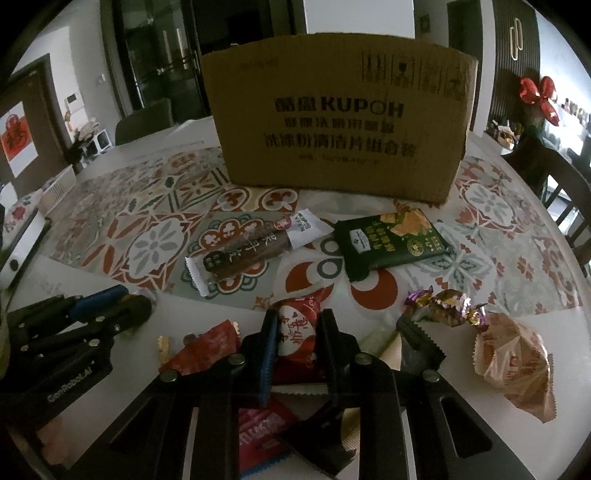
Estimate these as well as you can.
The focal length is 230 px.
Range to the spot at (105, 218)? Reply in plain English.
The z-distance from the camera to the spot at (105, 218) is 254 mm.
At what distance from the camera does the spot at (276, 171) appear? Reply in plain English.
The camera is separated from the spot at (276, 171) by 211 mm.
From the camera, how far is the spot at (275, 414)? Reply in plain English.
From the viewpoint of this photo, the spot at (275, 414) is 87 mm away.
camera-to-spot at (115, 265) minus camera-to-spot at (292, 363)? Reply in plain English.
Measured from the camera, the spot at (115, 265) sits behind the spot at (292, 363) by 90 mm.
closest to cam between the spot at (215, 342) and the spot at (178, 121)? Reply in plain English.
Of the two, the spot at (215, 342) and the spot at (178, 121), the one nearest the camera is the spot at (215, 342).
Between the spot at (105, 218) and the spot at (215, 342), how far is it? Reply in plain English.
The vector from the spot at (215, 342) to the spot at (105, 218) has a length of 311 mm.
